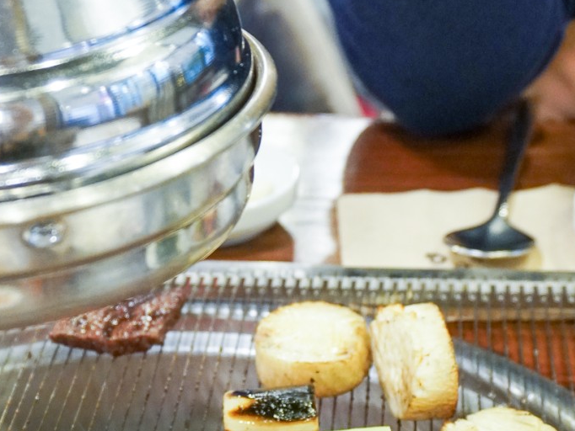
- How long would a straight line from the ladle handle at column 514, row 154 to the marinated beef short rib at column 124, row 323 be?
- 262 mm
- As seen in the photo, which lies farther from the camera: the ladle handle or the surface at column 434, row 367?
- The ladle handle is farther.
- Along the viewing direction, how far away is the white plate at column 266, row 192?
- The camera is 701 mm from the white plate at column 266, row 192.
